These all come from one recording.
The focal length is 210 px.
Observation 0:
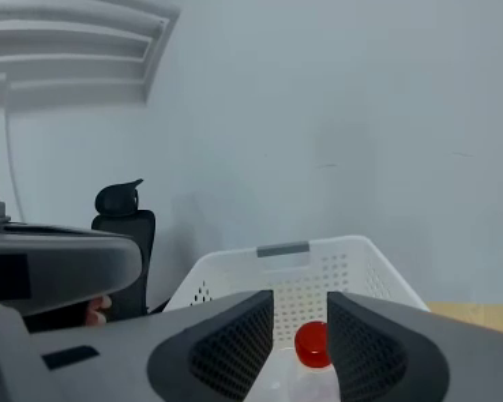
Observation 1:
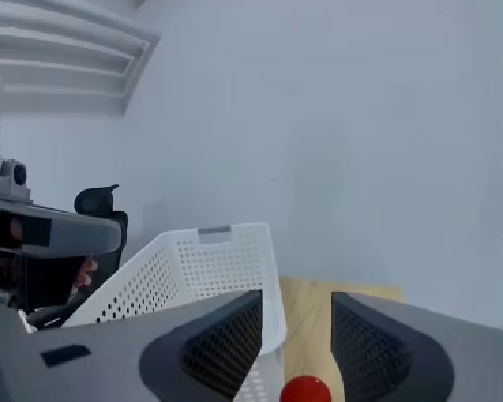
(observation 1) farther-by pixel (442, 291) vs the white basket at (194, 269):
101 millimeters
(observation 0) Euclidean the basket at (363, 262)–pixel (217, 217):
948 millimeters
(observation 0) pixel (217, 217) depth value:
1156 millimeters
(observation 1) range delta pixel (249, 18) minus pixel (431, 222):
197 millimeters
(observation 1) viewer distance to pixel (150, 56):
1197 millimeters
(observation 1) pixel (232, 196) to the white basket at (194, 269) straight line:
574 millimeters
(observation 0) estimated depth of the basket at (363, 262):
275 millimeters
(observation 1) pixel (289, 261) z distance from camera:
966 millimeters
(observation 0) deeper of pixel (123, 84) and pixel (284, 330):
pixel (123, 84)
